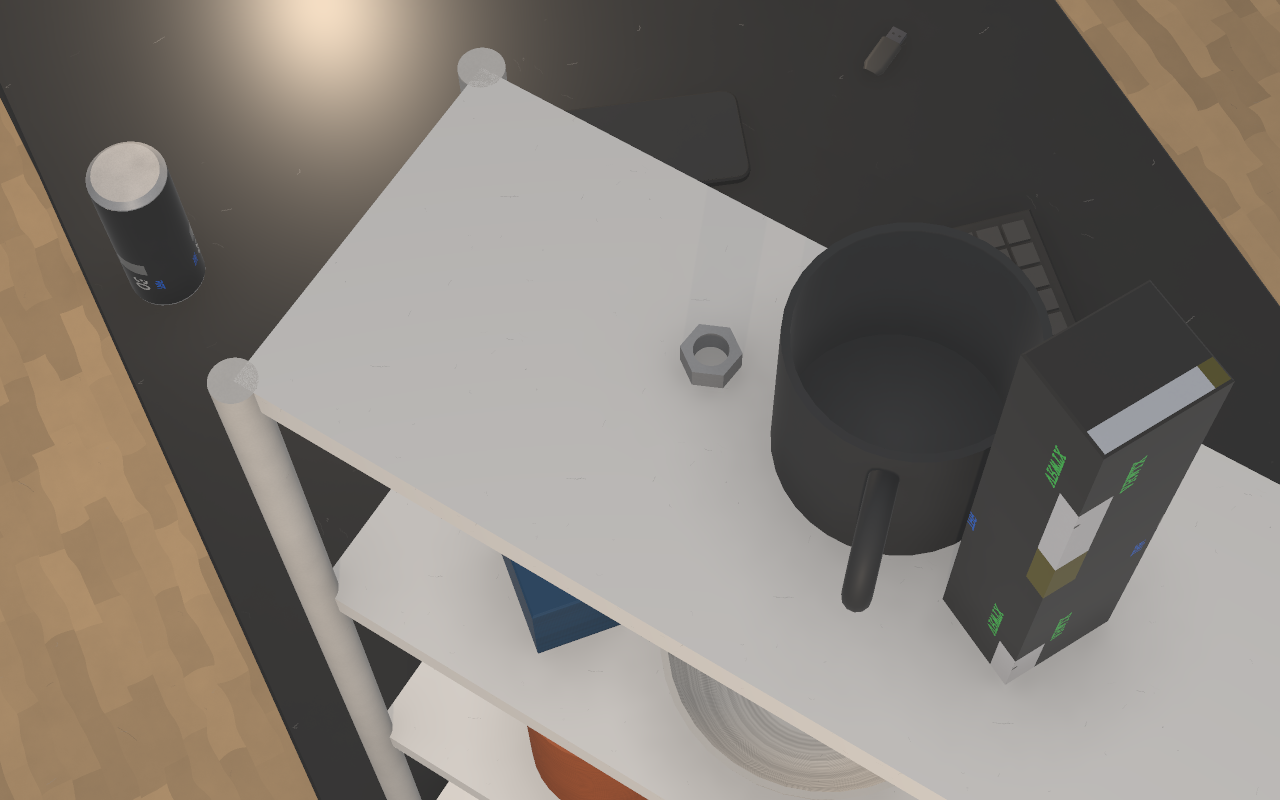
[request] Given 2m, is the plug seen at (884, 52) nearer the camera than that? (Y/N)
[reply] Y
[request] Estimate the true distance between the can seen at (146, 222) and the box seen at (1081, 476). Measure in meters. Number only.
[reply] 0.94
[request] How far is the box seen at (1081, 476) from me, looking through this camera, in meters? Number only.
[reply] 0.56
